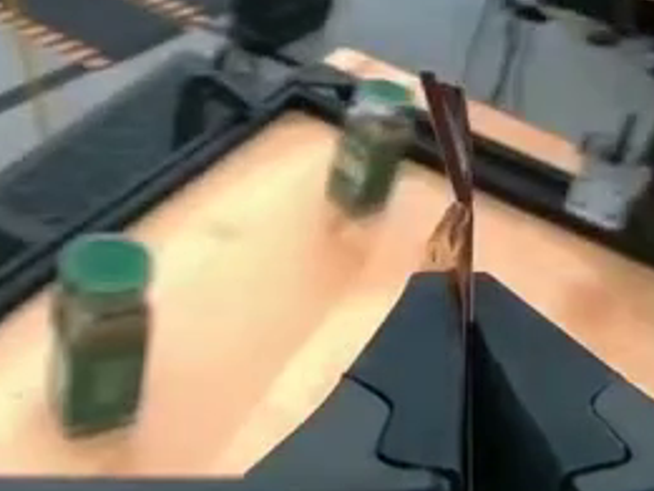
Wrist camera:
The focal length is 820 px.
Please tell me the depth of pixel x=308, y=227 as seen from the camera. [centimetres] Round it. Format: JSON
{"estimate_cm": 65}
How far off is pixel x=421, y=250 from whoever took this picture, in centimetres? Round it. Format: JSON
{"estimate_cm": 66}
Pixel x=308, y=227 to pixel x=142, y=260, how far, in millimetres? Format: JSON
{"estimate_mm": 246}
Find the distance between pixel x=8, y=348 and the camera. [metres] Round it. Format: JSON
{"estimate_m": 0.49}
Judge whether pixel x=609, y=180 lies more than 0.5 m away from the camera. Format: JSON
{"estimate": true}
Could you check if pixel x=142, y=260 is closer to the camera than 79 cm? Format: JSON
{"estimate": true}
